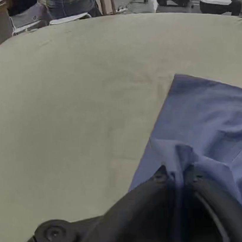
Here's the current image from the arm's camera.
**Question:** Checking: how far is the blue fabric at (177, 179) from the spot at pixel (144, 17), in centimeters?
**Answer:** 79.1 centimeters

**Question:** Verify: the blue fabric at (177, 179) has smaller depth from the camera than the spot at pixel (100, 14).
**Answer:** Yep

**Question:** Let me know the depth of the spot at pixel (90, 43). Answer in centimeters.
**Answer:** 52.7 centimeters

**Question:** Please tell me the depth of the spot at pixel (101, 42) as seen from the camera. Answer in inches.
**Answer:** 20.4 inches

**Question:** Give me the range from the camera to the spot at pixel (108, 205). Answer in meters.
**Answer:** 0.188 meters

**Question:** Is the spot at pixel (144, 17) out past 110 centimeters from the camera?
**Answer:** Nope

